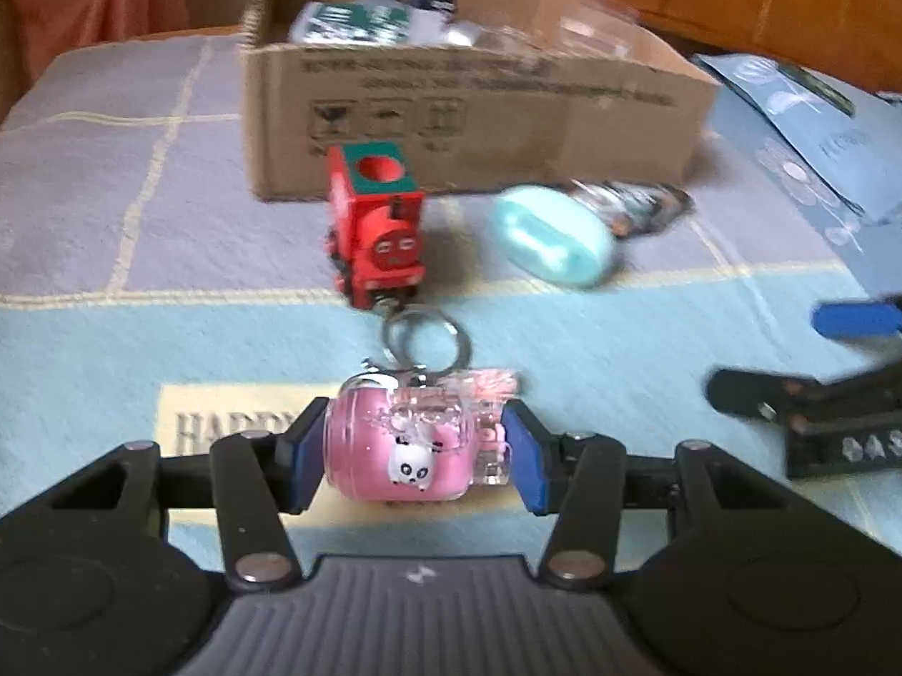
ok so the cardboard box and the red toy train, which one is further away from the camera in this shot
the cardboard box
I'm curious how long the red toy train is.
2.3 in
